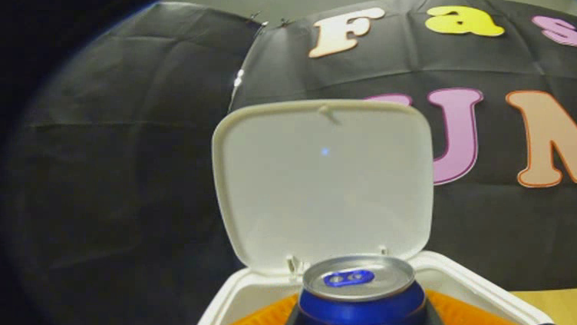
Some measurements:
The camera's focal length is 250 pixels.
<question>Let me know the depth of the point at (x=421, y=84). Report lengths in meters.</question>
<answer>0.492 m</answer>
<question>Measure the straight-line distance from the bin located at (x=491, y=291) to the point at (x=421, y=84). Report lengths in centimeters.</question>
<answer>53.6 cm</answer>
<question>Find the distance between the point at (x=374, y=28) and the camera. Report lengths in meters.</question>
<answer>0.642 m</answer>
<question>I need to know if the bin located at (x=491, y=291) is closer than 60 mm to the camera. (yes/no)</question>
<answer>no</answer>
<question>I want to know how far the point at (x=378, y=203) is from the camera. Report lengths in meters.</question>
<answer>0.203 m</answer>
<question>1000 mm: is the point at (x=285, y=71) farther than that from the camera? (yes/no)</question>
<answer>no</answer>
